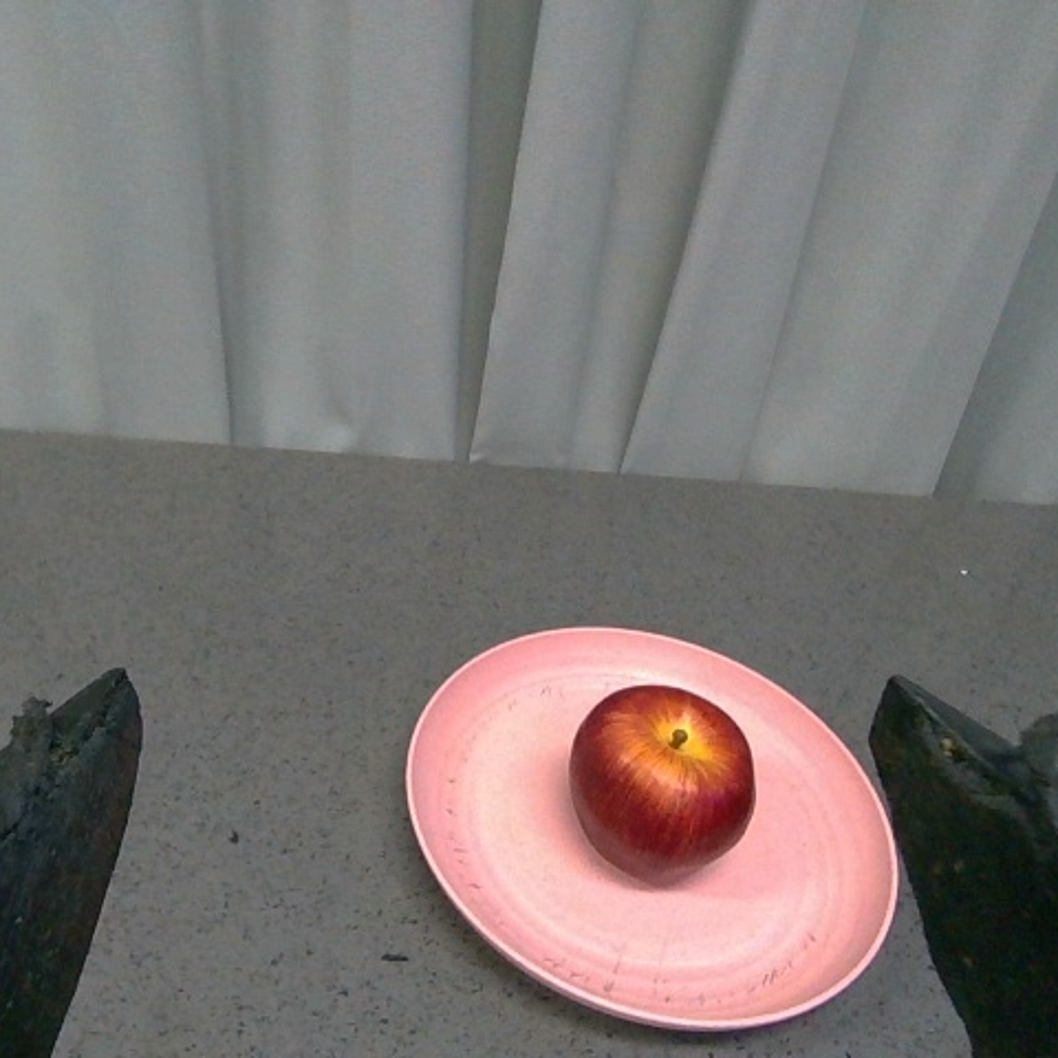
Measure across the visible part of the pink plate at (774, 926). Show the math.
Real span ≈ 22.1 cm
Opposite edges: (424, 715), (879, 943)
Span in pixels = √((879 − 424)² + (943 − 715)²) = 509 px
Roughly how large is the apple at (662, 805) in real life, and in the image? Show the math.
Real span ≈ 8.4 cm
Opposite edges: (662, 686), (662, 882)
Span in pixels = 882 − 686 = 196 px
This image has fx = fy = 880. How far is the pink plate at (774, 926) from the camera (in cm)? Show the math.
Depth = focal length × real span / span in pixels = 880 × 22.1 / 509 = 38.2 cm
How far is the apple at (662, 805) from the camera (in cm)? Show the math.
Depth = focal length × real span / span in pixels = 880 × 8.4 / 196 = 37.7 cm
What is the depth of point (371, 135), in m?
0.597
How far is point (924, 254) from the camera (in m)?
0.623
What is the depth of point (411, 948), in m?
0.370
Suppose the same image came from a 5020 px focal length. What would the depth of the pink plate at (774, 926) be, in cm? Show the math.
Depth = focal length × real span / span in pixels = 5020 × 22.1 / 509 = 218.0 cm
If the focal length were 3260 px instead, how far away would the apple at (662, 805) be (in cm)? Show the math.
Depth = focal length × real span / span in pixels = 3260 × 8.4 / 196 = 139.7 cm
